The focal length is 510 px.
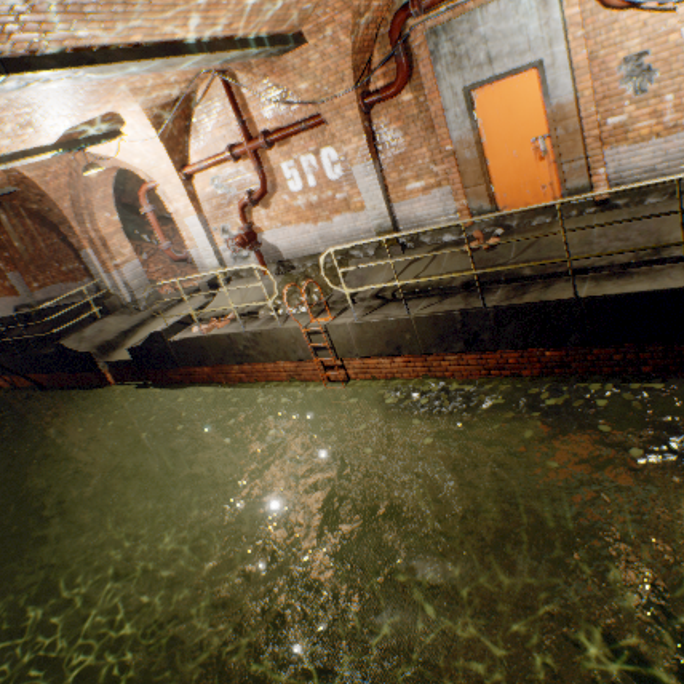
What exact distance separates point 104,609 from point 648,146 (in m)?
14.7

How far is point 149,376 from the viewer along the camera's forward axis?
13.0m

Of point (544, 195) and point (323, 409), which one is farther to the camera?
point (323, 409)

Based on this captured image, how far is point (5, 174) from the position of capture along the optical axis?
12.8 meters

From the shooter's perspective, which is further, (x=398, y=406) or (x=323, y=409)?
(x=323, y=409)

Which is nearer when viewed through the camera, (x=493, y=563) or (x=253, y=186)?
(x=493, y=563)

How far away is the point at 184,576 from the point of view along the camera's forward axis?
40.4 feet

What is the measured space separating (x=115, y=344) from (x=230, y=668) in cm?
854

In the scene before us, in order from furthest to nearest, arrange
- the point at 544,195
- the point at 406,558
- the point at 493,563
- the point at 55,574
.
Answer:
the point at 55,574
the point at 406,558
the point at 493,563
the point at 544,195

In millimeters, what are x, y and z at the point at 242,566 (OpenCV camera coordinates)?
(-2237, 5049, 11807)

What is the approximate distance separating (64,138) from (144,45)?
204 inches

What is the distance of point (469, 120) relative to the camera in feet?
26.9

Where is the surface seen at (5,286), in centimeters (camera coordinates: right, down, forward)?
(-1253, -210, 1945)

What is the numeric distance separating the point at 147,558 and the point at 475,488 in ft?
29.1

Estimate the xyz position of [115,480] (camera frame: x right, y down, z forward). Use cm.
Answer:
(-712, 433, 1655)

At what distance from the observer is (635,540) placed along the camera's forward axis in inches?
315

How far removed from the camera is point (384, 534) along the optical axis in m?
10.5

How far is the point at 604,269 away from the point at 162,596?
11.6 metres

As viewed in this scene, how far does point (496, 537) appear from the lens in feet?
30.5

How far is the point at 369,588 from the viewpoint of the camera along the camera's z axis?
9.94 metres

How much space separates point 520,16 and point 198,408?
1028 cm

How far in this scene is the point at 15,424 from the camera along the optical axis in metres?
19.6

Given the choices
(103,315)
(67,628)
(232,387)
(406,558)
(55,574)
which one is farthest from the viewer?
(103,315)
